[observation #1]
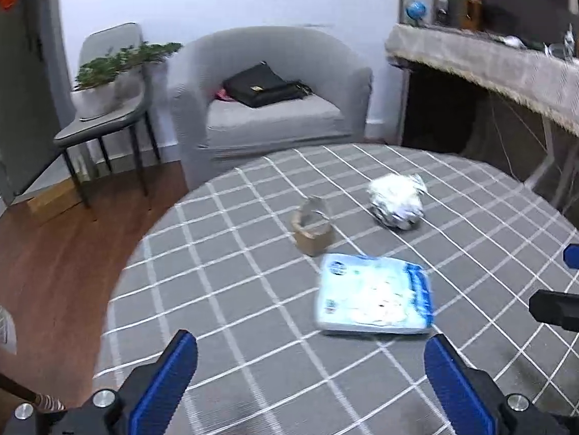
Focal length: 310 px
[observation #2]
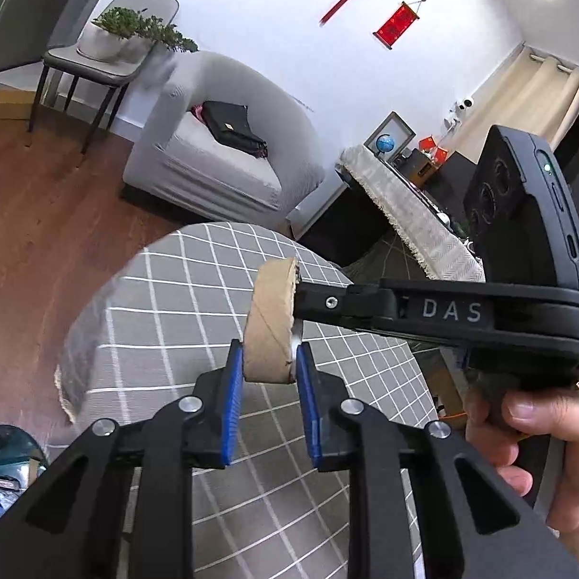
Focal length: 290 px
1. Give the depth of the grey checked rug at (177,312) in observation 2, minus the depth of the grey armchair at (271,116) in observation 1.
-76.1cm
